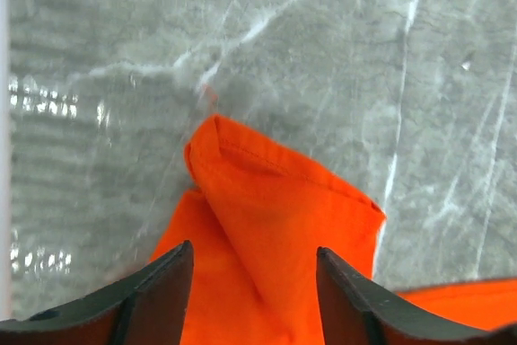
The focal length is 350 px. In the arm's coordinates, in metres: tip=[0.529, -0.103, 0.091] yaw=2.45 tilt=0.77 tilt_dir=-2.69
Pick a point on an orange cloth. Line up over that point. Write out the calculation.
Orange cloth: at (264, 205)
Spot straight below the gripper: (223, 225)
Offset right in the picture ≈ 0.026 m
Offset up in the picture ≈ 0.010 m
Picture right, in the arm's axes = (cos(yaw), sin(yaw)) = (cos(2.45), sin(2.45)) = (-0.770, 0.638)
Picture up, in the arm's axes = (-sin(yaw), cos(yaw)) = (-0.638, -0.770)
Move = offset right × picture right + offset up × picture up = 0.026 × (-0.770, 0.638) + 0.010 × (-0.638, -0.770) = (-0.026, 0.009) m
Target = tip + move = (0.529, -0.103) + (-0.026, 0.009) = (0.503, -0.094) m
Length of the move = √((-0.026)² + 0.009²) = 0.028 m
Lined up already (within 0.02 m)? 0.028 ≥ 0.02, so no
